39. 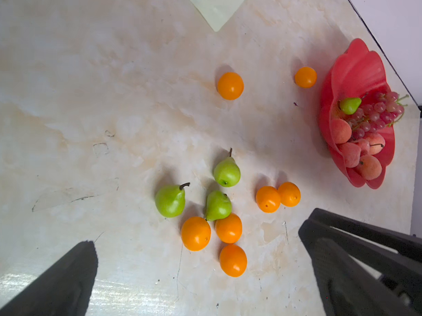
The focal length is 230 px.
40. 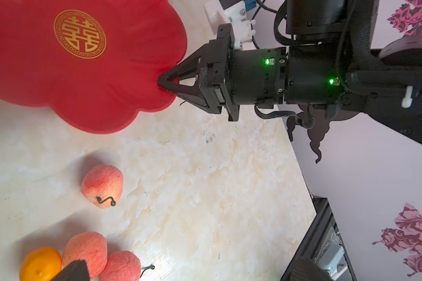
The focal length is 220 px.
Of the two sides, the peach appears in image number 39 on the right.
